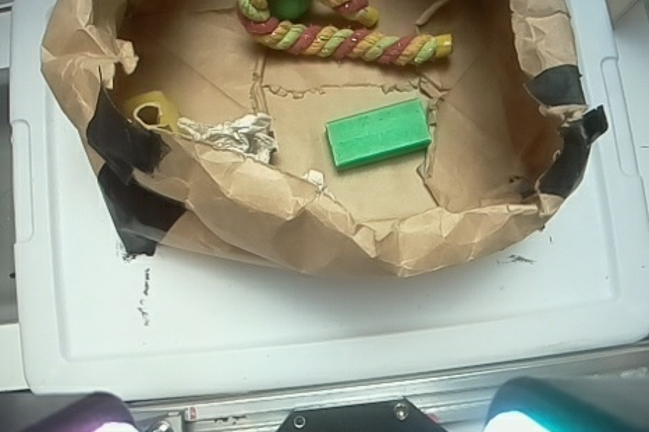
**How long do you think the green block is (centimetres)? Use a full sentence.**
Measured along its longest side, the green block is about 6.2 cm.

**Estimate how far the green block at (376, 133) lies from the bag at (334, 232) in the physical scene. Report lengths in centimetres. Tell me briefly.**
Straight-line distance, the bag to the green block: 13.3 cm.

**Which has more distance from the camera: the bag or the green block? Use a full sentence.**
Of the green block and the bag, the more remote from the camera is the green block.

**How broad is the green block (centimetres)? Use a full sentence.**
A grasp on the green block requires a jaw opening of about 3.2 cm.

